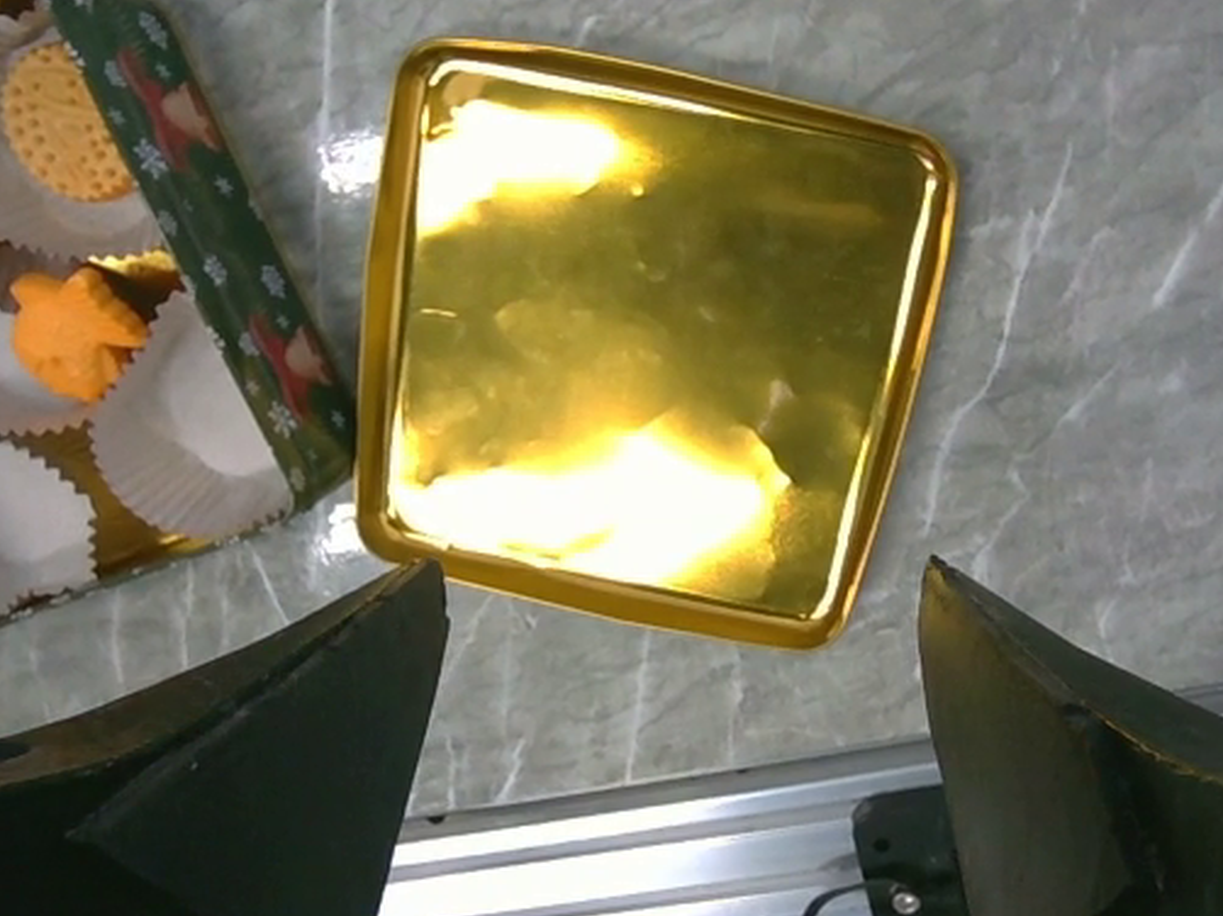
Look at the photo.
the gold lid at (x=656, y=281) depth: 31.2 cm.
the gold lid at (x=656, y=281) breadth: 18.3 cm.
